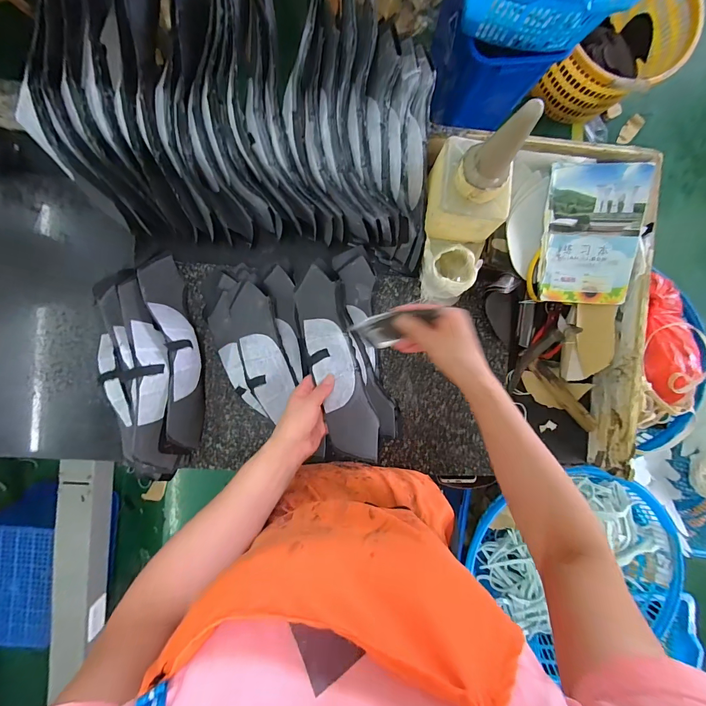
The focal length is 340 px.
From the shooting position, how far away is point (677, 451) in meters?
1.00

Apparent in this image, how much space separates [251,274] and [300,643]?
482 mm

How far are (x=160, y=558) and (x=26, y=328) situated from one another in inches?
19.44

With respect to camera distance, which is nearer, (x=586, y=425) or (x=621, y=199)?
(x=621, y=199)

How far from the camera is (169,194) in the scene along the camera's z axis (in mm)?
489

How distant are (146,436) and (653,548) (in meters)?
1.10

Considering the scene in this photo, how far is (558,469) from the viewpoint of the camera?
36.0 centimetres

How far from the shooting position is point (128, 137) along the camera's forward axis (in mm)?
449

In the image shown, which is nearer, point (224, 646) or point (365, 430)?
point (224, 646)

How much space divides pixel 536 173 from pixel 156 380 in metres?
0.65

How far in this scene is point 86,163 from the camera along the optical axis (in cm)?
45.4

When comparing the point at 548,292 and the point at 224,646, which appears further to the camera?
the point at 548,292

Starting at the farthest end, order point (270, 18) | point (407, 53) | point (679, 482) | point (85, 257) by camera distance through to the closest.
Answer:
1. point (679, 482)
2. point (85, 257)
3. point (407, 53)
4. point (270, 18)

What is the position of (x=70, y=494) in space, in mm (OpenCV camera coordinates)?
(-868, 434, 1032)

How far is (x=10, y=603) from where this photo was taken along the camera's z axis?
106.0 cm

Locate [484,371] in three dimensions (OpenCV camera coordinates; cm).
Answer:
(15.3, 2.1, 39.2)

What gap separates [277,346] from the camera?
1.710 ft

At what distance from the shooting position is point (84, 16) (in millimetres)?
391

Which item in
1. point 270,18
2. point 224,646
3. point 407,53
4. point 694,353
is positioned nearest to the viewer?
point 224,646

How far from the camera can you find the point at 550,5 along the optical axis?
722 mm

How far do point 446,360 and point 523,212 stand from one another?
31.4 centimetres

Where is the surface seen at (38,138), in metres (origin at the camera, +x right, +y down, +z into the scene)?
(-0.414, -0.282, 0.442)

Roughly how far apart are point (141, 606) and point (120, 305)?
0.38m
